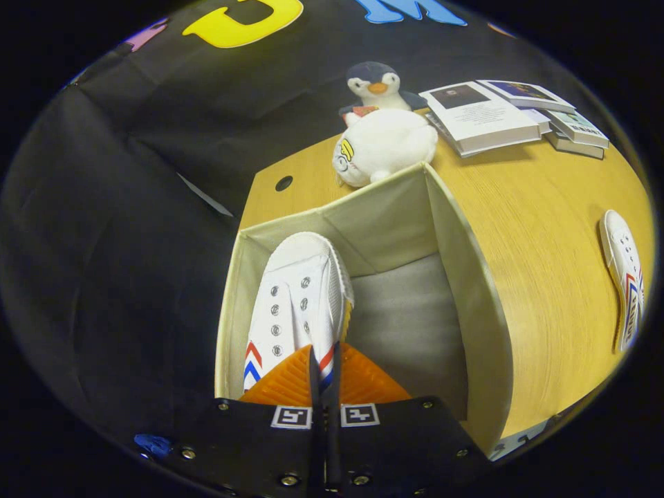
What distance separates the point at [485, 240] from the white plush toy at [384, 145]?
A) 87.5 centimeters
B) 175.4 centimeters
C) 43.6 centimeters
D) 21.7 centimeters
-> D
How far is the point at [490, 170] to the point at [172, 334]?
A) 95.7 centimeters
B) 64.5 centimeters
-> A
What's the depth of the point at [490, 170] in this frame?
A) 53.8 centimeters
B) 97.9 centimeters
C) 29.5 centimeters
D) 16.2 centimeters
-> C
